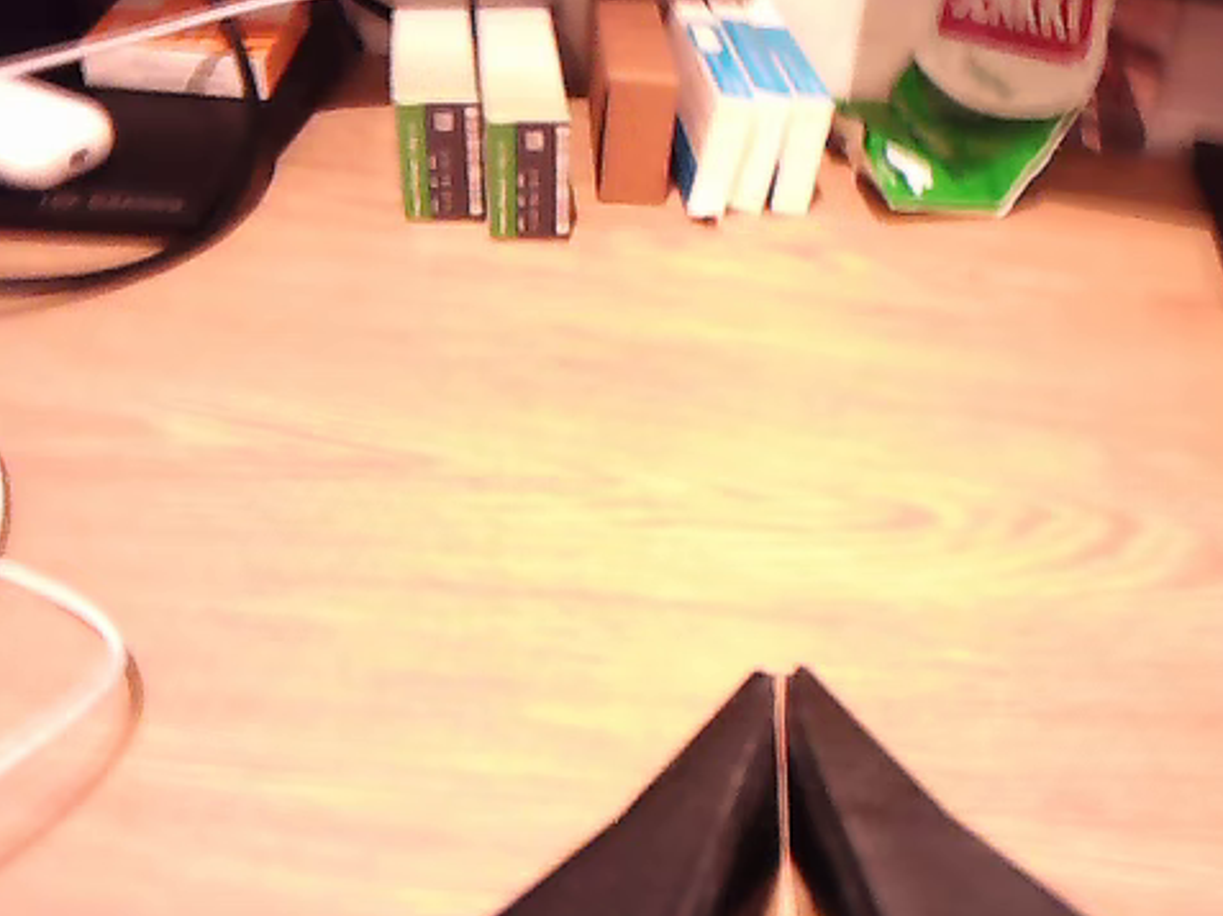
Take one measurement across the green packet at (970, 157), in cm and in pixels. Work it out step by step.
Real size ≈ 8.6 cm
Edges: (861, 124), (1035, 177)
Size in pixels = √((1035 − 861)² + (177 − 124)²) = 182 px
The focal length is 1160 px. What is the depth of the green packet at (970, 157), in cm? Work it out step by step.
Distance from the camera = focal length × real size / size in pixels = 1160 × 8.6 / 182 = 54.8 cm
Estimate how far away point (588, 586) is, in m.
0.307
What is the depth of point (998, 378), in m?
0.416
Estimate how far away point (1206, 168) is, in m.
0.580
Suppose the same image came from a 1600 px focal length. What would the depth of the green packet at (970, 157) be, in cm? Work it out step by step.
Distance from the camera = focal length × real size / size in pixels = 1600 × 8.6 / 182 = 75.6 cm
